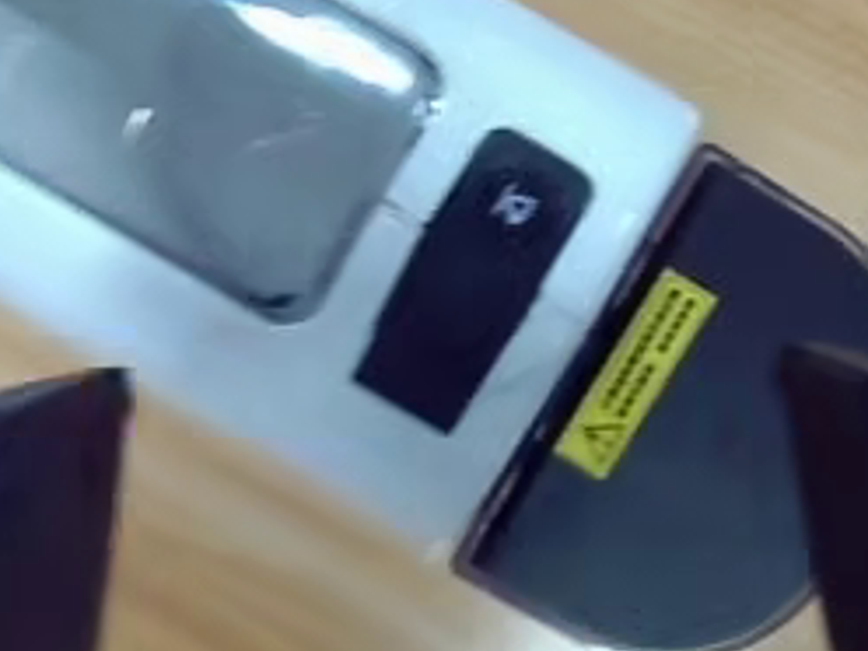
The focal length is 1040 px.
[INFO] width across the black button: 2 cm
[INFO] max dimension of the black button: 5 cm
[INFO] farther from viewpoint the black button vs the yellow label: the yellow label
